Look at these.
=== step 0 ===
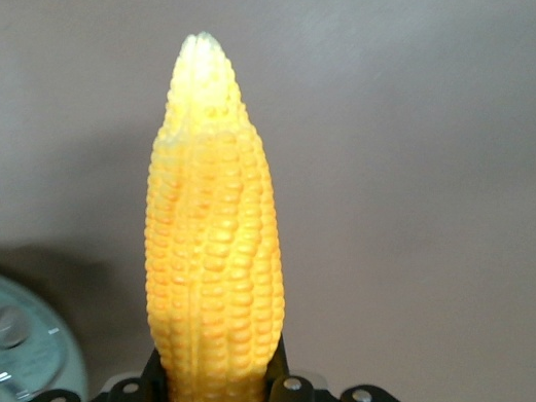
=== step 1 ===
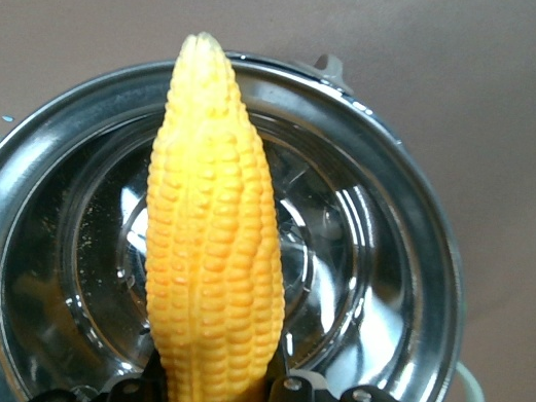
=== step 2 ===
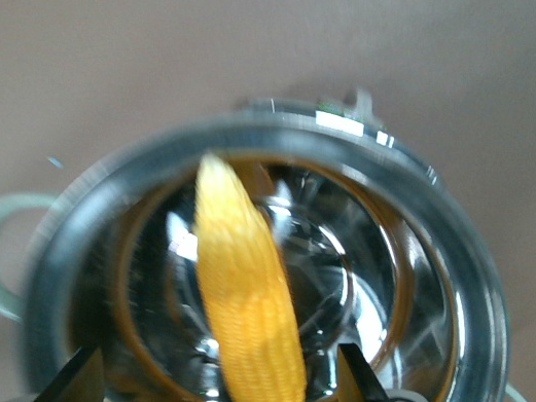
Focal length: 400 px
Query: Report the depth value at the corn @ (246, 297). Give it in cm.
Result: 19.5 cm
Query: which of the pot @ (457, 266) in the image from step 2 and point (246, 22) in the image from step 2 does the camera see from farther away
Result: point (246, 22) in the image from step 2
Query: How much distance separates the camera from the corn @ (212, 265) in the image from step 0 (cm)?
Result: 11.6 cm
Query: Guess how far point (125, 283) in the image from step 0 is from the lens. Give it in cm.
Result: 38.1 cm
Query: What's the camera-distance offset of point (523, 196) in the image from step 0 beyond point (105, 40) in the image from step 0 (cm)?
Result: 8.1 cm
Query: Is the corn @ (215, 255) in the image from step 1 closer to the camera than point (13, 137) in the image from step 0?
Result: yes
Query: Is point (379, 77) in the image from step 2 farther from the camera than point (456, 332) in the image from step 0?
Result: no
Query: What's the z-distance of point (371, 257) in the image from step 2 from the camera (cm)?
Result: 25.9 cm
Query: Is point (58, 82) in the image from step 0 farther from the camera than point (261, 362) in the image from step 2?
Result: yes
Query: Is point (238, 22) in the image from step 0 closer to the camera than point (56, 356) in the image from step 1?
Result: no
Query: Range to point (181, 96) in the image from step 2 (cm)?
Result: 29.8 cm
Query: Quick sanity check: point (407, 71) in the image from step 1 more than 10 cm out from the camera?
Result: yes
